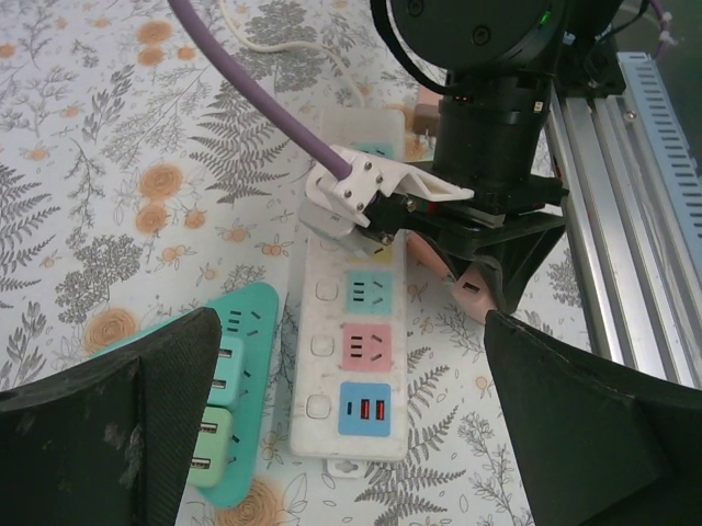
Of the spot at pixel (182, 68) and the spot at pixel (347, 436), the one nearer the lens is the spot at pixel (347, 436).
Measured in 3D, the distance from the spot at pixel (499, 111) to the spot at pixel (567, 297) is twenty centimetres.
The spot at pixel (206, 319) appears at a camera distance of fourteen centimetres.
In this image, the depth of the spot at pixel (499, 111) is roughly twenty-one centimetres.
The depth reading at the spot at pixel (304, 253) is thirty-seven centimetres.
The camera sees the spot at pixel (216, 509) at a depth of twenty-nine centimetres.
